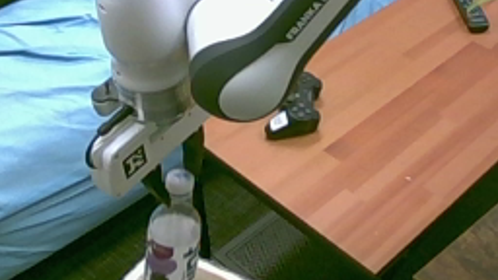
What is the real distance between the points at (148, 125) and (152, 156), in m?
0.049
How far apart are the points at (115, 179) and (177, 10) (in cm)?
20.7
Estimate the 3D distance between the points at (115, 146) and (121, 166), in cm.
3.0
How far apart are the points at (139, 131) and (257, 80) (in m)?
0.193
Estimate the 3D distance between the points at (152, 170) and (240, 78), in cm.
25.2
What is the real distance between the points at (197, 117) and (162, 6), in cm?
21.2
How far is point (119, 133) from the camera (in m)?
0.820
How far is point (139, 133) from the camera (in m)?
0.830
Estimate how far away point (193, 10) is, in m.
0.774
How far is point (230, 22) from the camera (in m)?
0.733
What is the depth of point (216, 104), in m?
0.717
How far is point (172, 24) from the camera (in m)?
0.760
